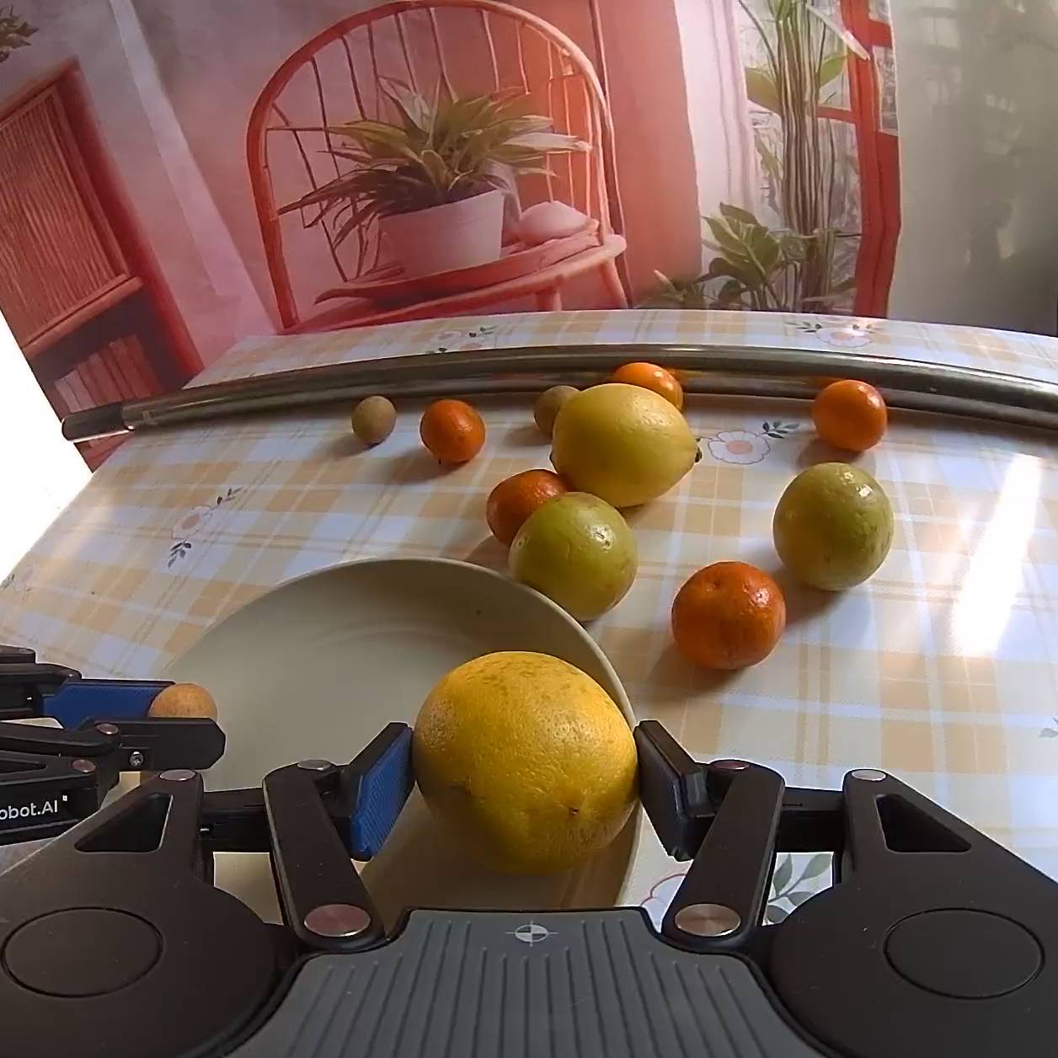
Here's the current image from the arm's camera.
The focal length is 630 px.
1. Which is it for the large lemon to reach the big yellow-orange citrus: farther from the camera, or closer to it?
Closer.
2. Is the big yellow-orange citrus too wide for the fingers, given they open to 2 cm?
Yes.
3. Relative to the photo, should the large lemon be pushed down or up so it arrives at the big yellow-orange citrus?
Down.
